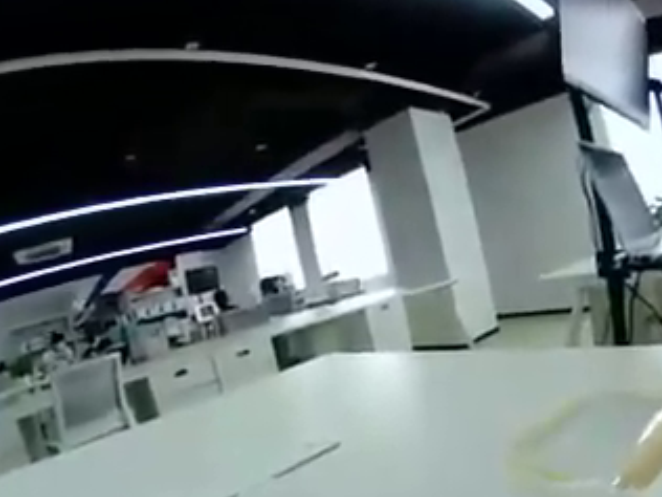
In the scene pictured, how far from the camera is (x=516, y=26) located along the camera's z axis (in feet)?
10.75

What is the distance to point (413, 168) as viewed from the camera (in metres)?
4.47

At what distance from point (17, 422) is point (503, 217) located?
5118 millimetres

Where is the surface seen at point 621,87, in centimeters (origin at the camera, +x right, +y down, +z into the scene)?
(61.8, -39.6, 78.5)

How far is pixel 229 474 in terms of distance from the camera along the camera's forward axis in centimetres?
53.0

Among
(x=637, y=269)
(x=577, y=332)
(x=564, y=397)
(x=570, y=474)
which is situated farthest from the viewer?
(x=577, y=332)

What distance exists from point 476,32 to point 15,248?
5.85 meters

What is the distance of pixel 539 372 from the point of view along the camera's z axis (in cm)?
64.2

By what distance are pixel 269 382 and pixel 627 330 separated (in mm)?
914

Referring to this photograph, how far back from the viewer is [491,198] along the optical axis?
5.14 meters

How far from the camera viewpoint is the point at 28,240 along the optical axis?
4.83m

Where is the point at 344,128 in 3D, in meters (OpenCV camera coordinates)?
(0.130, -1.368, 4.925)

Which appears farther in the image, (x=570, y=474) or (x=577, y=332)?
(x=577, y=332)

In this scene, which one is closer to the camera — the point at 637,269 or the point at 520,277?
the point at 637,269

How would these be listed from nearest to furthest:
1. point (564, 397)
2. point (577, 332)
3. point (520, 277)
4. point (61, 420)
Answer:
point (564, 397)
point (61, 420)
point (577, 332)
point (520, 277)

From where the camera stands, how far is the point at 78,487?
0.58 metres

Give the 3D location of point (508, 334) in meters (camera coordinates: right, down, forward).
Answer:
(1.839, 0.859, 4.275)

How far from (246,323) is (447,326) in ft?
6.51

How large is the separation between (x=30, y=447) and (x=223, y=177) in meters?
3.95

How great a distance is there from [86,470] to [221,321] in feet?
10.38

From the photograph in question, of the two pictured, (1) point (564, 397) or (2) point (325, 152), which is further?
(2) point (325, 152)

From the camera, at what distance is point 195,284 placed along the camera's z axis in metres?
5.24

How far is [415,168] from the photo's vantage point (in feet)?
14.60
